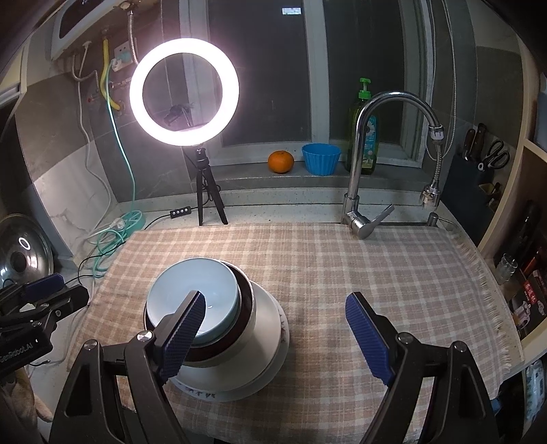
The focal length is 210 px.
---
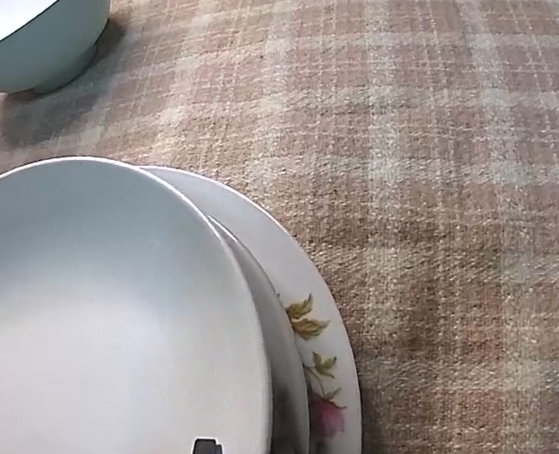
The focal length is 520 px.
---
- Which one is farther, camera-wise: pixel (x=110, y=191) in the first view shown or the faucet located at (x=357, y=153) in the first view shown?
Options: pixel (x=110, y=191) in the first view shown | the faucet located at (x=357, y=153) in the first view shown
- pixel (x=110, y=191) in the first view shown
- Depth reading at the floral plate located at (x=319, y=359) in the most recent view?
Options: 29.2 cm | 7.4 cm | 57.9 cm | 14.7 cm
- 14.7 cm
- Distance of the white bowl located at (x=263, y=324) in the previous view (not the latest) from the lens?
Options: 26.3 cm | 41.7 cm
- 26.3 cm
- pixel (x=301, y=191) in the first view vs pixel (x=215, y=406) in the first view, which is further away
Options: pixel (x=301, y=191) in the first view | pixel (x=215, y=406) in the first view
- pixel (x=301, y=191) in the first view
